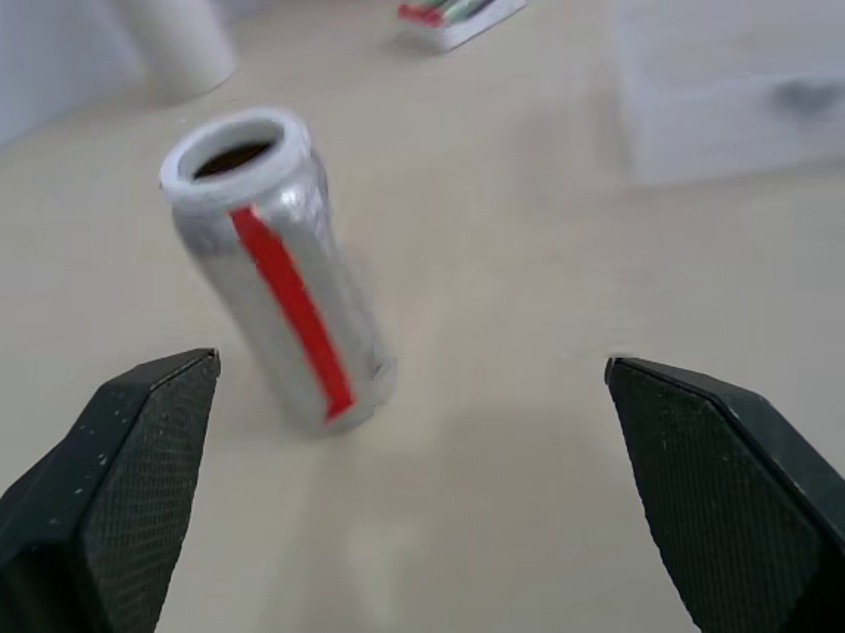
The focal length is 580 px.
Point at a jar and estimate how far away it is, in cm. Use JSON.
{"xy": [277, 259], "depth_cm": 15.6}
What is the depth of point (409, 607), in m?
0.158
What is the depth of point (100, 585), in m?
0.060
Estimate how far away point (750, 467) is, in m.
0.066
